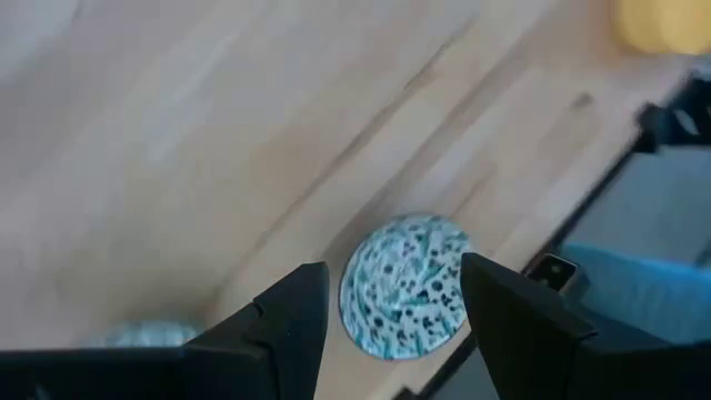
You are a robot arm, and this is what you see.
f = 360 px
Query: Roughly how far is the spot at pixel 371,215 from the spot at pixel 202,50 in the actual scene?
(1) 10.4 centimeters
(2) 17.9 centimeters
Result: (2) 17.9 centimeters
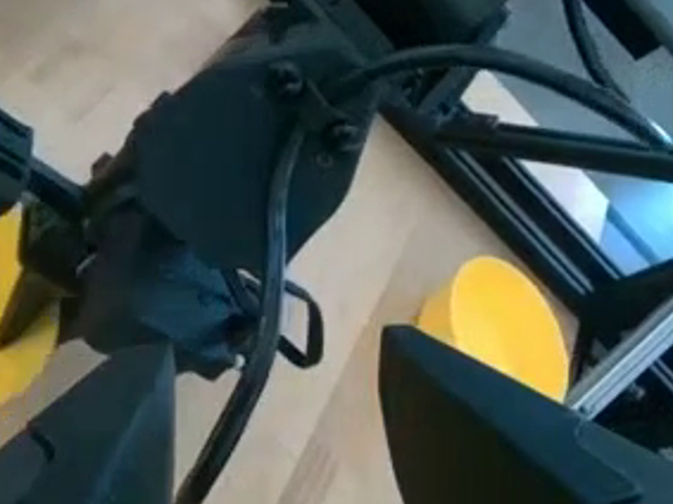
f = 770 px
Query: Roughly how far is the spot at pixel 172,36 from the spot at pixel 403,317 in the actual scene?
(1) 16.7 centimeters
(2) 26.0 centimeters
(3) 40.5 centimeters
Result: (2) 26.0 centimeters
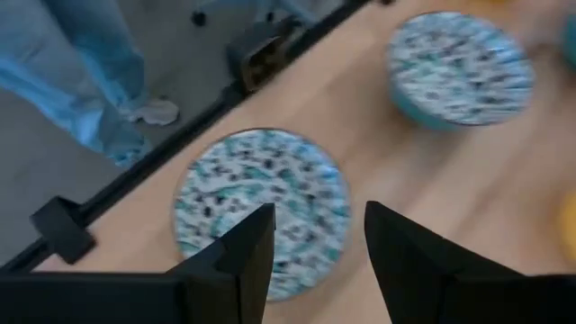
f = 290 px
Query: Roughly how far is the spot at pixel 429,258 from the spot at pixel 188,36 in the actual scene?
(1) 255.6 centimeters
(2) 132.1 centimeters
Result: (2) 132.1 centimeters
